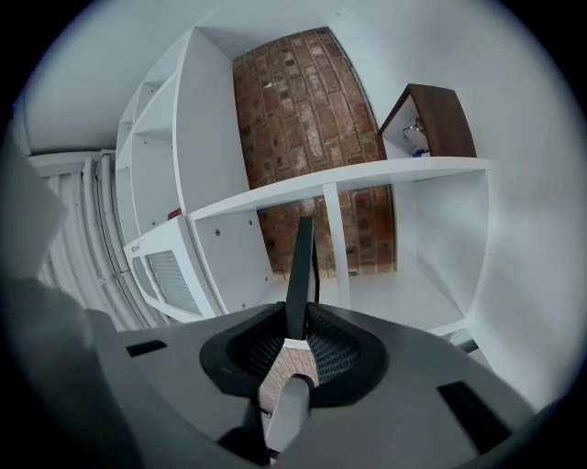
Prompt: Which is closer: the spot at pixel (213, 245), the spot at pixel (260, 125)?
Response: The spot at pixel (213, 245).

Prompt: What depth does the camera see the spot at pixel (286, 119) at, in m?
Response: ~0.404 m.

Prompt: Can you tell how far the spot at pixel (391, 199) is from the camera, in m?
Response: ~0.387 m.

Prompt: the depth at the spot at pixel (395, 161), in m?
Response: ~0.121 m.

Prompt: How far is the spot at pixel (286, 243) from me, looking through this camera, in m?
Response: ~0.517 m.

Prompt: please estimate depth for the spot at pixel (361, 179)
I need it in m.
Response: ~0.152 m.

Prompt: Straight-line distance, the spot at pixel (395, 161) to the spot at pixel (213, 245), in m?
Response: ~0.322 m.

